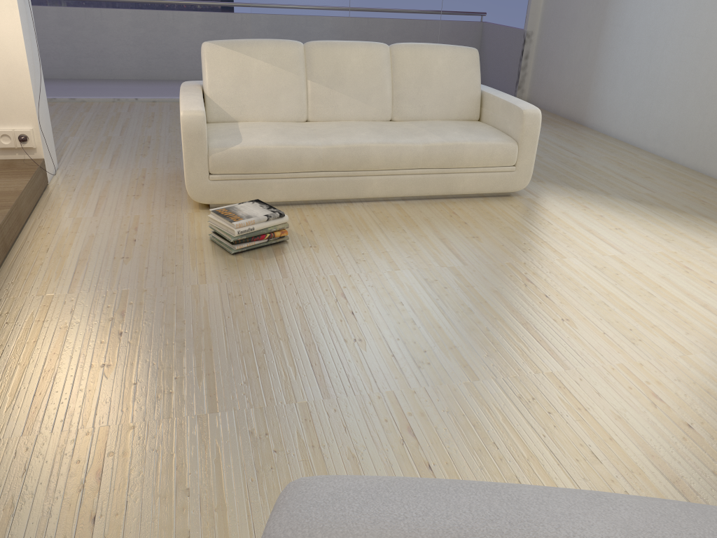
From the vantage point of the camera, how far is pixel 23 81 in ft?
11.6

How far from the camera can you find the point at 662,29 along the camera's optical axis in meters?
5.08

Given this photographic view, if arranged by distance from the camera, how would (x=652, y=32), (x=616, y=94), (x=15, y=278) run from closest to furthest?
1. (x=15, y=278)
2. (x=652, y=32)
3. (x=616, y=94)

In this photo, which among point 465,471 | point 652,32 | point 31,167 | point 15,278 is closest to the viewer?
point 465,471

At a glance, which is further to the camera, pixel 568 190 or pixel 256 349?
pixel 568 190

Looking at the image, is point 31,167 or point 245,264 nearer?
point 245,264

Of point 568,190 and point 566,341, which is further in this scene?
point 568,190

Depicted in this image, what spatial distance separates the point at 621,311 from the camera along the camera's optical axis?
106 inches

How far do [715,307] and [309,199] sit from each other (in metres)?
2.17

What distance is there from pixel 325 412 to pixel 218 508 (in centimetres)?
48

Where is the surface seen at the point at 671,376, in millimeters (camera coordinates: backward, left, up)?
(-2260, -1140, -391)

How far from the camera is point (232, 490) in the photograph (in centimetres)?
167

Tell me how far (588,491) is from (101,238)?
2952 millimetres

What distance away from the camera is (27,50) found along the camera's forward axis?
3516 millimetres

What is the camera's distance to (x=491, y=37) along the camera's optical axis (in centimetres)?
680

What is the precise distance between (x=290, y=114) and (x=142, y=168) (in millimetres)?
1094

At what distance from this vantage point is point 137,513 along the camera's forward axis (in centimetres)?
158

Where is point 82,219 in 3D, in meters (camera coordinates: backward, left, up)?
(-3.33, 1.48, 0.26)

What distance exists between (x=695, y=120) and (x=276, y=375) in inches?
166

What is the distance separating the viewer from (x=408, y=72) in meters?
4.13

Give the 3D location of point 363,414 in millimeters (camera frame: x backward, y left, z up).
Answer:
(-1979, -15, -463)

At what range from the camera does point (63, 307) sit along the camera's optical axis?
8.15 ft

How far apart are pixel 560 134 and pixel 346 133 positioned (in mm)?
2816
